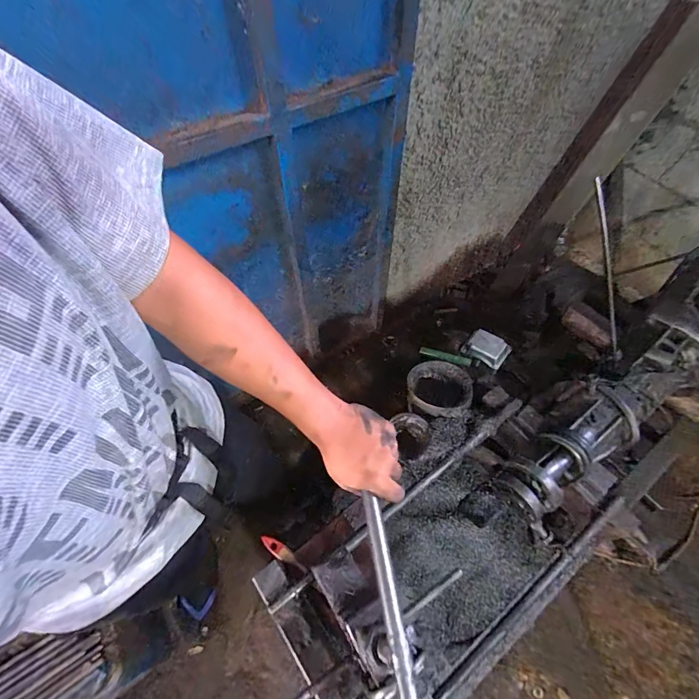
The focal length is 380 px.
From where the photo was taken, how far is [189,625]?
1047 millimetres

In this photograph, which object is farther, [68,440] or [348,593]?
[348,593]

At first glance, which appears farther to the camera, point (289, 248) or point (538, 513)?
point (289, 248)

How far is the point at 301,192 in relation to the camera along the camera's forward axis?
35.19 inches

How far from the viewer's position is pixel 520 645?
1.03m

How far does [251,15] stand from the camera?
585 mm

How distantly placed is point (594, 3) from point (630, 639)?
1.60 m

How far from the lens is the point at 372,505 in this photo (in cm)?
40.2

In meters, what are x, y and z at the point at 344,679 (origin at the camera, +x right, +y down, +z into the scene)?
(-0.007, 0.404, 0.463)

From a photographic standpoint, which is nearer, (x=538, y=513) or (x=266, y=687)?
(x=538, y=513)

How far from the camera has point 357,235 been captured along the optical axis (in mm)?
1100

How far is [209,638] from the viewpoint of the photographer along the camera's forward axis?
1.05 meters

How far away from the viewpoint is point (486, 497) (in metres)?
0.71

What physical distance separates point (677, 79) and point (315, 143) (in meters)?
1.15

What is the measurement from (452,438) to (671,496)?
1.09 meters

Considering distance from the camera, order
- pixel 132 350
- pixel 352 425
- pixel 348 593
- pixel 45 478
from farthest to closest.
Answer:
pixel 348 593, pixel 352 425, pixel 132 350, pixel 45 478

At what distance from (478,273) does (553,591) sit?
4.291ft

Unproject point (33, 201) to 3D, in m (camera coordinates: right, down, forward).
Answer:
(-0.179, -0.084, 0.214)

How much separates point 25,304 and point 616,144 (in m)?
1.48

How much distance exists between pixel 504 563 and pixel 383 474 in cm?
77.7

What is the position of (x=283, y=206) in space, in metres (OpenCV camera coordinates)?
(-0.157, -0.340, 0.901)

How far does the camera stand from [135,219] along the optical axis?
10.90 inches

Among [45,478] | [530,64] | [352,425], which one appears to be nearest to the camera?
[45,478]
